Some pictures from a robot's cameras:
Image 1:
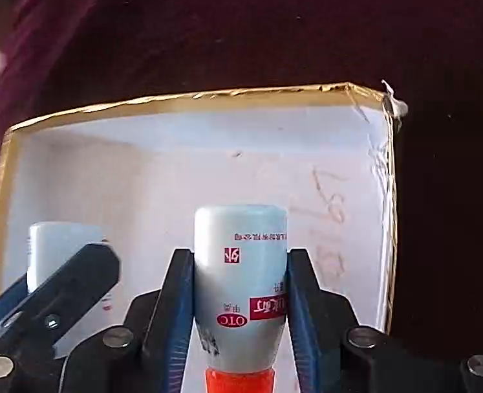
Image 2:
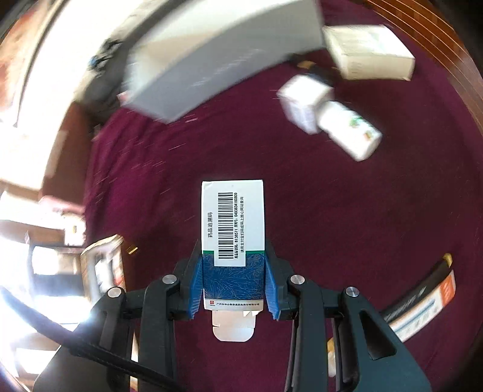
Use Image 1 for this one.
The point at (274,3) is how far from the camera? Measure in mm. Roughly 213 millimetres.
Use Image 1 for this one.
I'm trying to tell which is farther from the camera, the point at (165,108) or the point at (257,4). The point at (257,4).
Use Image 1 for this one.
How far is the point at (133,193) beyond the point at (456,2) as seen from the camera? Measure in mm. Roughly 51 millimetres.
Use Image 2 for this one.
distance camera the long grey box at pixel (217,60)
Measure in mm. Roughly 197 millimetres.
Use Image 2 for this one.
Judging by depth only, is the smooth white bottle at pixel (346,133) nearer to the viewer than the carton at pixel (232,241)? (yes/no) No.
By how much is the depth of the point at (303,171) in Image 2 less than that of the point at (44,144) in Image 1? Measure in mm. 69 millimetres.
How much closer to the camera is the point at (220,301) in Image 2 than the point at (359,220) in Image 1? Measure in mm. 72 millimetres.
